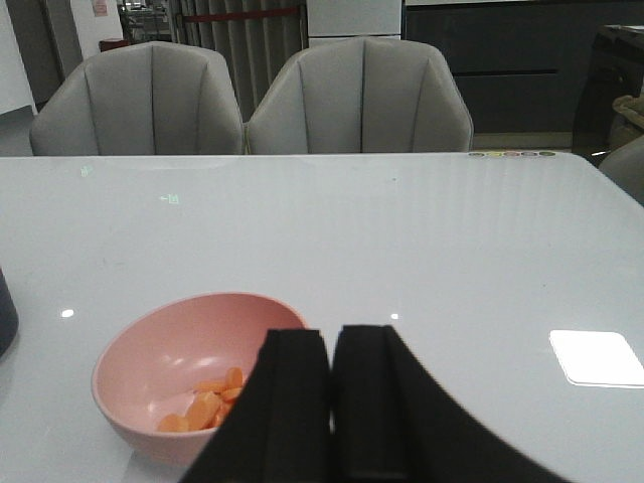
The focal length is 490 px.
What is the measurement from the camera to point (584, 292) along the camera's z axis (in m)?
0.464

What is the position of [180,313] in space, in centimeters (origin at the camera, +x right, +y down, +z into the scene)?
(-11.1, 6.3, 37.8)

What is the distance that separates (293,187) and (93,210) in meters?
0.279

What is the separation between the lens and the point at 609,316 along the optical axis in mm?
431

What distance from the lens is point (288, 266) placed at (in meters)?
0.525

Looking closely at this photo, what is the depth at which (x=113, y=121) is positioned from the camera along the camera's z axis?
44.68 inches

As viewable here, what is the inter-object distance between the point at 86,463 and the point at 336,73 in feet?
3.081

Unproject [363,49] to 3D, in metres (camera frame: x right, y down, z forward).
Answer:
(0.084, -0.403, 1.099)

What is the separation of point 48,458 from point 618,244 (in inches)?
22.12

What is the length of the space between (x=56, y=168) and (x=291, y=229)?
0.517 m

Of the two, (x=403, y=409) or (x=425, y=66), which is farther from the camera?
(x=425, y=66)

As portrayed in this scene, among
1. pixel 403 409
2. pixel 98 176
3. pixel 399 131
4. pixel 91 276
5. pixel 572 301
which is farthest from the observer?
pixel 399 131

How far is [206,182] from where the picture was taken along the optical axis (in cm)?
77.0

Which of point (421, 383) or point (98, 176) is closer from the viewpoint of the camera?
point (421, 383)

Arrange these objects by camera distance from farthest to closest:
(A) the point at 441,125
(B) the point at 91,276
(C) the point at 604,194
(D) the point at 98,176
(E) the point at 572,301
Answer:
(A) the point at 441,125, (D) the point at 98,176, (C) the point at 604,194, (B) the point at 91,276, (E) the point at 572,301

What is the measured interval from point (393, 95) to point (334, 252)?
2.055 feet

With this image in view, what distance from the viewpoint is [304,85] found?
3.565 feet

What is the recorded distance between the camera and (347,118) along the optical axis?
110.8 centimetres

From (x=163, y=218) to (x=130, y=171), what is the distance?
0.763 feet

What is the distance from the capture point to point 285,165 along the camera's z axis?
82.6 cm

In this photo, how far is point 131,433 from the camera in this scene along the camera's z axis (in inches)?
10.90

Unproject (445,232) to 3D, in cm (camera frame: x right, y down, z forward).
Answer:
(14.0, 0.2, 57.8)

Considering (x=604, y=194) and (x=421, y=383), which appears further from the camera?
(x=604, y=194)
